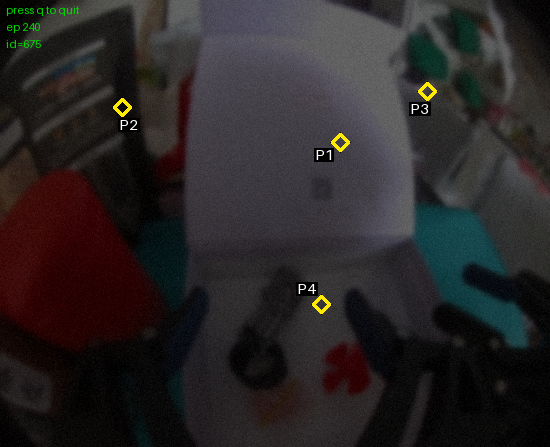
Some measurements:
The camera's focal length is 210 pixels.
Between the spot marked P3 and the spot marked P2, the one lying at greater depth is the spot marked P3.
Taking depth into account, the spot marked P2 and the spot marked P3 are 220.3 centimeters apart.
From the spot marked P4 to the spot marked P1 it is 15.4 centimeters.
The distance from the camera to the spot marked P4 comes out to 19.7 centimeters.
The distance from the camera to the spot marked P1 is 16.8 centimeters.
